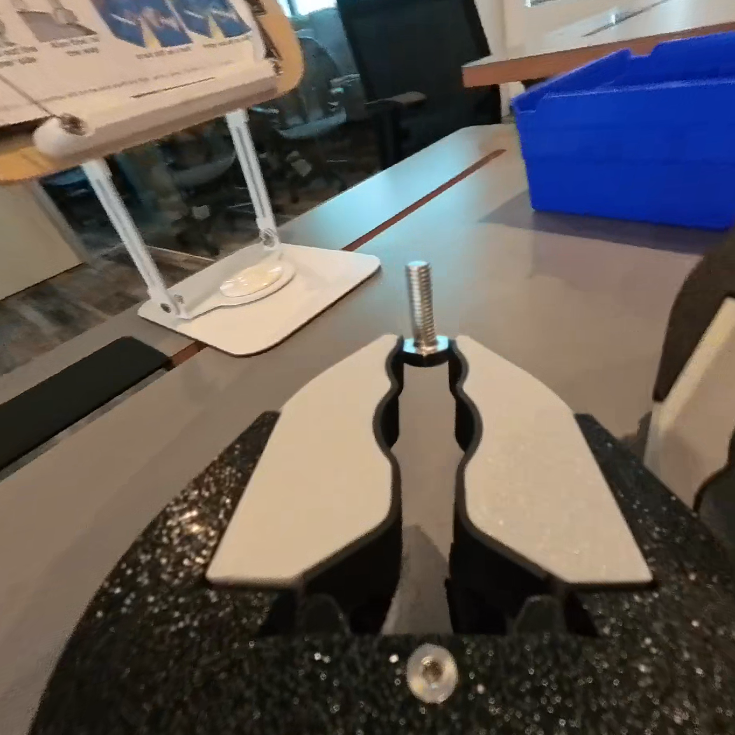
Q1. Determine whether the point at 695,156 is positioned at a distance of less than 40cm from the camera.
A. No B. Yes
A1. B

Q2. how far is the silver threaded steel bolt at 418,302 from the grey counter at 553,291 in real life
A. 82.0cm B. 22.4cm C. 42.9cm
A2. B

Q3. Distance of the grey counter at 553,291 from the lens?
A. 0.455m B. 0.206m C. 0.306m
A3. C

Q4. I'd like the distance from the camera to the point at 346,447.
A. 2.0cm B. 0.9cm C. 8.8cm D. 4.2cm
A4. C

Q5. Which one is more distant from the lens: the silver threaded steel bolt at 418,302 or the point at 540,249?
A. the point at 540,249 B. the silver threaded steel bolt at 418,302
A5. A

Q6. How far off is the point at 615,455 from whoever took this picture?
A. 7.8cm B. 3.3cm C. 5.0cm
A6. A

